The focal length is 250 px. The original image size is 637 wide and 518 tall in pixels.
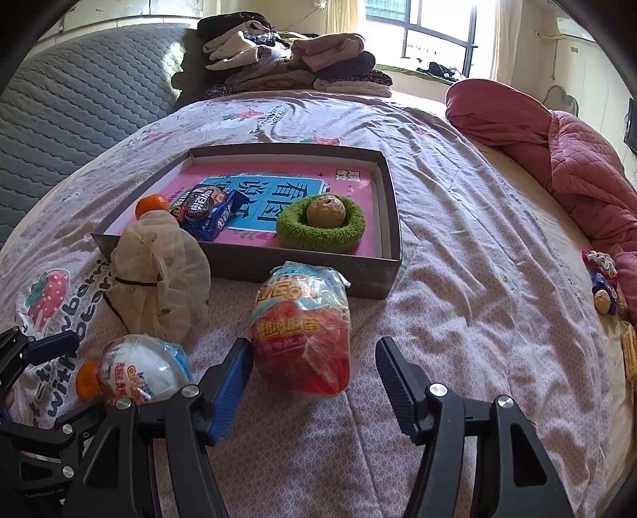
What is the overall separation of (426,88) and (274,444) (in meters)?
3.06

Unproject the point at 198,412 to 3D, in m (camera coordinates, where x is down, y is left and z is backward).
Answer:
(0.045, 0.040, -0.067)

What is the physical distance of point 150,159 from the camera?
36.6 centimetres

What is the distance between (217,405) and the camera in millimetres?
70

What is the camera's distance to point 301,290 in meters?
0.11

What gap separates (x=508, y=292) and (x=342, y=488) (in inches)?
7.85

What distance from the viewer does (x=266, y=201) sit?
0.25 m

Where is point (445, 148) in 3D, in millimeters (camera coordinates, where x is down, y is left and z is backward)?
(-277, -275, -415)

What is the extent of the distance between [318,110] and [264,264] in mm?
575

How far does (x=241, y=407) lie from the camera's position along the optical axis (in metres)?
0.12

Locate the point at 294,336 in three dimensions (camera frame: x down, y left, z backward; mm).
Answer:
(24, 9, -100)

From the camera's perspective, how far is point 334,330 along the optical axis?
4.10 inches

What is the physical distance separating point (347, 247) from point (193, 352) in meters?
0.13

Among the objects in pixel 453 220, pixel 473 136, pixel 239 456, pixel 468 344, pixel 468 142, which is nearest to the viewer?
pixel 239 456

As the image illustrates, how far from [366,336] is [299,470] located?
0.299 ft

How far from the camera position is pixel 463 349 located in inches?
5.35

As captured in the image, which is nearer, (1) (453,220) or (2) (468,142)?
(1) (453,220)

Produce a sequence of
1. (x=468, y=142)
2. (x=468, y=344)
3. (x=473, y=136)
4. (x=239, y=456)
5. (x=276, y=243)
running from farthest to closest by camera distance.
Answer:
(x=473, y=136) > (x=468, y=142) > (x=276, y=243) > (x=468, y=344) > (x=239, y=456)

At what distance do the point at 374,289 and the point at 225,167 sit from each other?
288mm

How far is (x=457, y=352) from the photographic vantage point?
13.6 centimetres

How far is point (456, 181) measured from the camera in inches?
12.47

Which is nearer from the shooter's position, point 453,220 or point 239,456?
point 239,456

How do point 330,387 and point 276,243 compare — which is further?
point 276,243
